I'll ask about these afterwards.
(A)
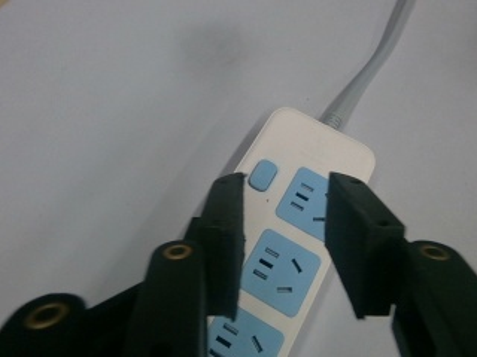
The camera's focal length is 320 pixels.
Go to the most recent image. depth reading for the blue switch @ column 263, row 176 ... 19 cm
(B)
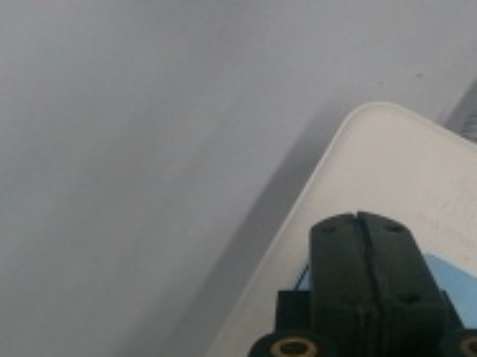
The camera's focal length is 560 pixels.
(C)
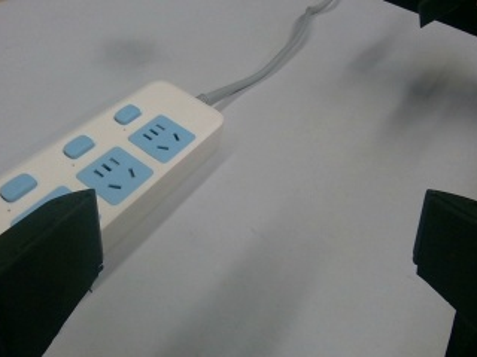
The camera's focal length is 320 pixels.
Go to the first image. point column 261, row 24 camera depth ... 27 cm
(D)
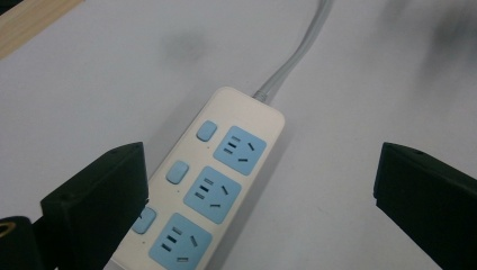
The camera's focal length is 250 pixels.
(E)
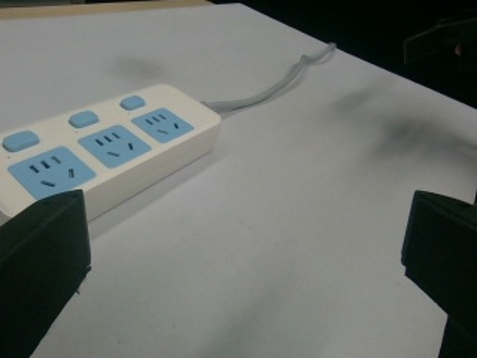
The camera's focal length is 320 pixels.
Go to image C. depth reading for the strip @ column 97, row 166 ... 20 cm
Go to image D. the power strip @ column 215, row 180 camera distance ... 19 cm
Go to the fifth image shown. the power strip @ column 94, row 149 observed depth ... 19 cm
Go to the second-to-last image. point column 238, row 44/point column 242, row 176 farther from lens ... point column 238, row 44
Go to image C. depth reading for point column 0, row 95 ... 26 cm
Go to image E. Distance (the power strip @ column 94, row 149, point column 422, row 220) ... 18 cm
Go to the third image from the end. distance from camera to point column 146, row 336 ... 17 cm
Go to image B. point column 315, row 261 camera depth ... 9 cm
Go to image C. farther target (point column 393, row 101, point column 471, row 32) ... point column 471, row 32
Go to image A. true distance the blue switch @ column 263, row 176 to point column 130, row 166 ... 9 cm
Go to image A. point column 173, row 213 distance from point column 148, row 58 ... 13 cm
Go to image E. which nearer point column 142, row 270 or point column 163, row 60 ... point column 142, row 270
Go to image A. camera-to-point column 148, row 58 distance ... 25 cm
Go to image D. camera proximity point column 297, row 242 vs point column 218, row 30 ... point column 297, row 242
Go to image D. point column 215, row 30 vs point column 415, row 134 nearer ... point column 415, row 134
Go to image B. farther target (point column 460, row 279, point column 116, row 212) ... point column 116, row 212
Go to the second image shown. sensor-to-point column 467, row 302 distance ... 12 cm
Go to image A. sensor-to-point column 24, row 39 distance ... 26 cm
